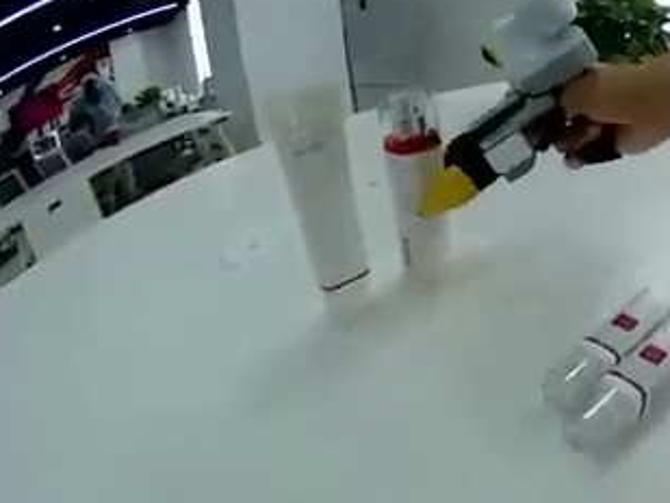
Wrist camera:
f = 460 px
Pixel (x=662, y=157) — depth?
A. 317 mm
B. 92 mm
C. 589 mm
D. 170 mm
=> C. 589 mm
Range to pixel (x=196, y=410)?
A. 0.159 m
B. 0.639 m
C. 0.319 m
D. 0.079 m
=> C. 0.319 m
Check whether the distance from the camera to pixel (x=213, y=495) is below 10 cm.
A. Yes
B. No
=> B. No
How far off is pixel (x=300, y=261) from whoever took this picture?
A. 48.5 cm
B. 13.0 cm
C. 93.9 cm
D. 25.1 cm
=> A. 48.5 cm
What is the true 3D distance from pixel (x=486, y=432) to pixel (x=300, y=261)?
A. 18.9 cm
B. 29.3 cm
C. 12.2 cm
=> B. 29.3 cm
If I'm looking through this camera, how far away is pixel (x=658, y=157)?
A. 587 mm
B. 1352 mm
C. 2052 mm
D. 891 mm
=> A. 587 mm
